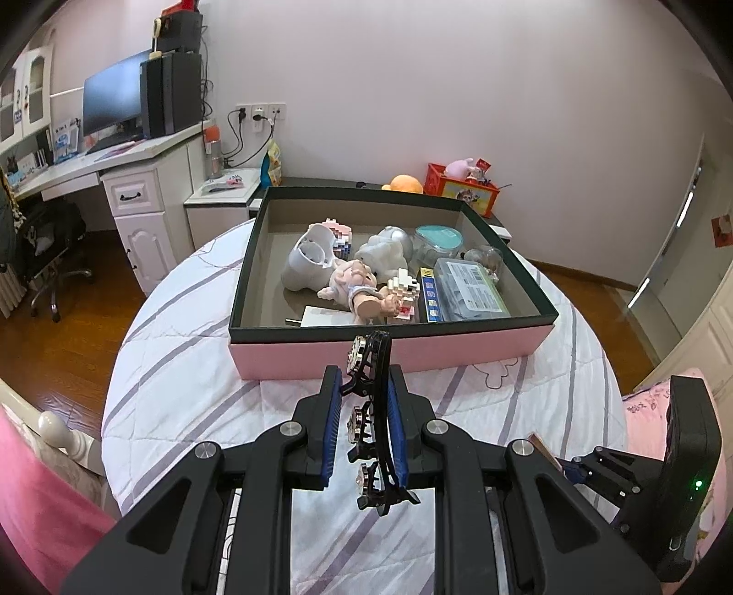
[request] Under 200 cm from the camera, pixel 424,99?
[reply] Yes.
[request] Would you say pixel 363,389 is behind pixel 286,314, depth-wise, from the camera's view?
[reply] No.
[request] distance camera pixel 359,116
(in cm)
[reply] 111.8 cm, roughly.
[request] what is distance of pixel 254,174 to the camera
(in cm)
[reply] Around 117.3 cm.
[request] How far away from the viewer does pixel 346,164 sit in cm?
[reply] Around 128.5 cm.
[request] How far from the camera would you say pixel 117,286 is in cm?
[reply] I'd estimate 112.6 cm.
